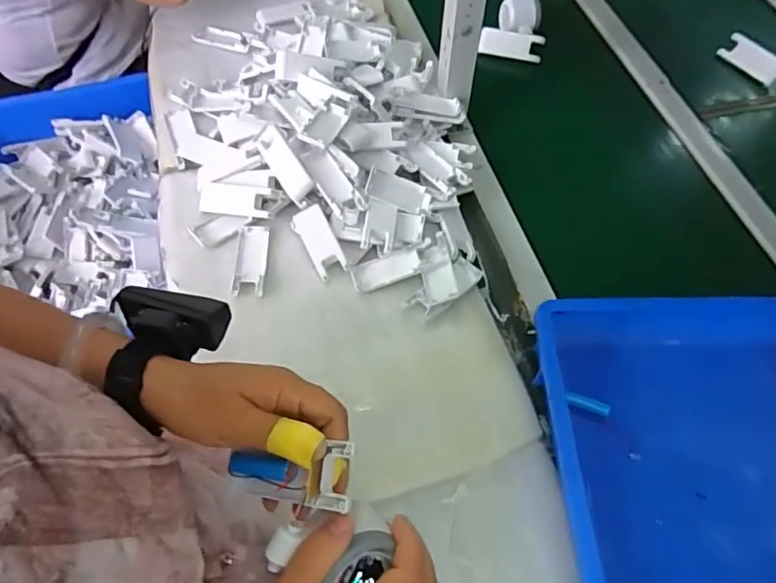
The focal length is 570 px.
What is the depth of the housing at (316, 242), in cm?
71.6
